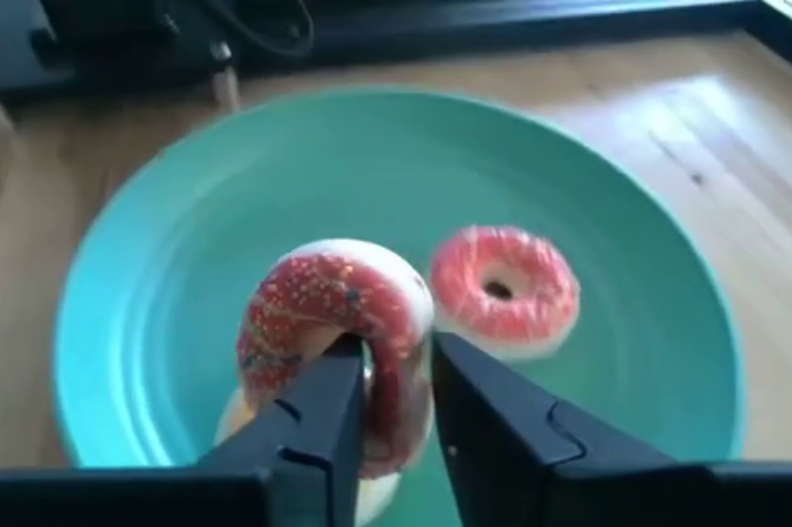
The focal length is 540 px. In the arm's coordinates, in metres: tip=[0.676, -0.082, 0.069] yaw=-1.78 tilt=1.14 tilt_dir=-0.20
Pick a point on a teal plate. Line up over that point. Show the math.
Teal plate: pixel (386, 167)
Going straight down, the gripper lands at: (404, 353)
Offset right in the picture ≈ 0.002 m
Offset up in the picture ≈ 0.115 m
Picture right, in the arm's axes = (cos(yaw), sin(yaw)) = (cos(-1.78), sin(-1.78)) = (-0.208, -0.978)
Picture up, in the arm's axes = (-sin(yaw), cos(yaw)) = (0.978, -0.208)
Move = offset right * picture right + offset up * picture up = 0.002 * (-0.208, -0.978) + 0.115 * (0.978, -0.208) = (0.112, -0.026) m
Goal = tip + move = (0.676, -0.082) + (0.112, -0.026) = (0.788, -0.108) m
Distance to move = sqrt(0.112^2 + (-0.026)^2) = 0.115 m
Lined up before the move (within 0.02 m)? 0.115 >= 0.02, so no
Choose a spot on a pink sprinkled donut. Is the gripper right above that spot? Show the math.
Pink sprinkled donut: pixel (504, 286)
Going straight down, the gripper lands at: (404, 353)
Offset right in the picture ≈ 0.038 m
Offset up in the picture ≈ 0.055 m
Picture right, in the arm's axes = (cos(yaw), sin(yaw)) = (cos(-1.78), sin(-1.78)) = (-0.208, -0.978)
Picture up, in the arm's axes = (-sin(yaw), cos(yaw)) = (0.978, -0.208)
Move = offset right * picture right + offset up * picture up = 0.038 * (-0.208, -0.978) + 0.055 * (0.978, -0.208) = (0.046, -0.049) m
Goal = tip + move = (0.676, -0.082) + (0.046, -0.049) = (0.722, -0.131) m
Distance to move = sqrt(0.046^2 + (-0.049)^2) = 0.067 m
Lined up (within 0.02 m)? 0.067 >= 0.02, so no
